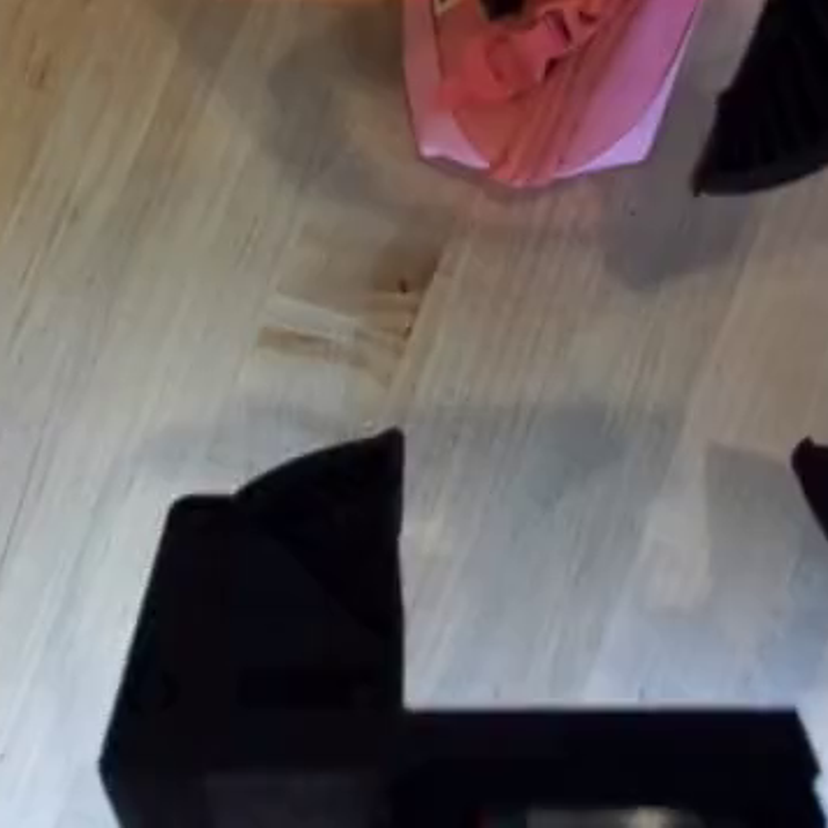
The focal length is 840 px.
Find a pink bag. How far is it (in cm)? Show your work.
Location: (541, 84)
Opposite edges: (409, 90), (669, 90)
Apparent span = 669 - 409 = 260 px
Actual span ≈ 7.9 cm
Depth = focal length × actual span / apparent span = 840 × 7.9 / 260 = 25.5 cm
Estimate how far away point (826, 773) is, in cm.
25.8
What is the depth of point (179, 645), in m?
0.132
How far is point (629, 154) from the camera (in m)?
0.263
